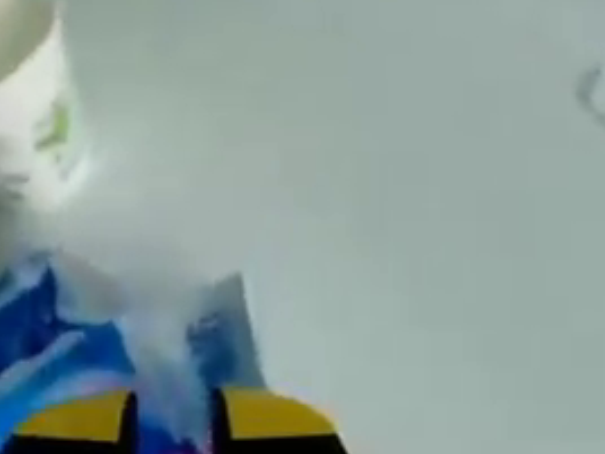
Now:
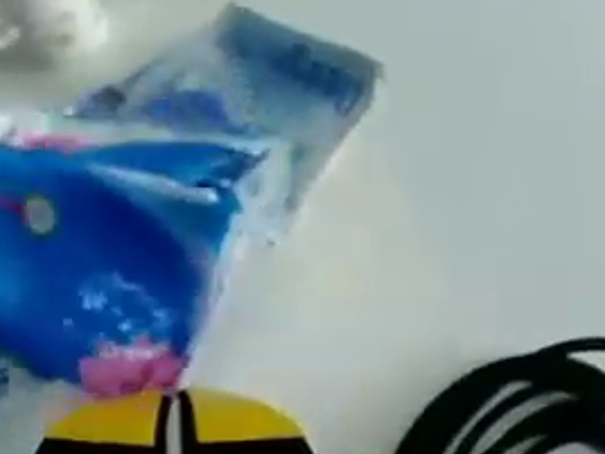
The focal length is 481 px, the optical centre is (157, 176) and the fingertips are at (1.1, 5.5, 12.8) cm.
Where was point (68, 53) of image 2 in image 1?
[21, 207]
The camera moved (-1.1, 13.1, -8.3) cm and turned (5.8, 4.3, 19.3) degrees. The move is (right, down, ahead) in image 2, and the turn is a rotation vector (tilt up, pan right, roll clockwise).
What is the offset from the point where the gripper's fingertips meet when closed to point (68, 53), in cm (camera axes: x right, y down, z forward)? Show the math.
Same point in image 1: (21, 207)
Lens distortion: small
Corrected for the turn = (21, 207) rotated by (-5.8, -4.3, -19.3) degrees = (6, 308)
Parallax in y = 308 - 53 = 255 px
Pixels from centre = 308 - 176 = 132 px
Depth = (focal length × move down - pixels from centre × move ahead) / parallax = (481 × 13.1 - 132 × (-8.3)) / 255 = (6301.1 - (-1095.6)) / 255 = 7396.7 / 255 = 29.0 cm
Right of the camera ≈ -5.5 cm
Down from the camera ≈ -7.7 cm
Offset = (right, down, depth) - fingertips = (-5.5, -7.7, 29.0) - (1.1, 5.5, 12.8) = (-6.6, -13.2, 16.2) cm
Between the fingers? no
